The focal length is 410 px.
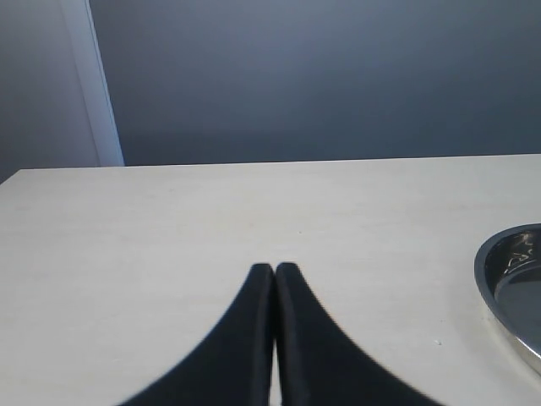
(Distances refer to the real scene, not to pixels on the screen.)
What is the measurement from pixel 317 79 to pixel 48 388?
30.90 inches

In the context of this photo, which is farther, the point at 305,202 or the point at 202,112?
the point at 202,112

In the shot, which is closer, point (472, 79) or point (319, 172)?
point (319, 172)

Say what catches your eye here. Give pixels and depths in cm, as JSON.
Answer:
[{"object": "dish", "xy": [486, 275], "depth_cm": 38.6}]

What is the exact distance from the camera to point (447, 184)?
0.625 meters

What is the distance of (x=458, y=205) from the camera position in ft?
1.868

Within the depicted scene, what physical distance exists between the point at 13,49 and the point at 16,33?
3.6 centimetres

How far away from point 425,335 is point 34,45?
3.093ft

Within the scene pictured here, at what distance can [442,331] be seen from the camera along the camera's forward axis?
1.216ft

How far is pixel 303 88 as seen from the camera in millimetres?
954

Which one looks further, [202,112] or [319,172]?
[202,112]

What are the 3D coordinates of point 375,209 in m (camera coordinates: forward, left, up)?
(0.563, -0.144, -0.034)

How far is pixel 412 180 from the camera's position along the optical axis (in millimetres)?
639

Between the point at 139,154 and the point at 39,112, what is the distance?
23.7 centimetres

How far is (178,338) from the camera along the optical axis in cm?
36.8

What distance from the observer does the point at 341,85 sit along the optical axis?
0.950 metres

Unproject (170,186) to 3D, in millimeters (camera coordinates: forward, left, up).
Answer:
(640, 152, -4)

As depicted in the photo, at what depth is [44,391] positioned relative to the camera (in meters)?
0.325
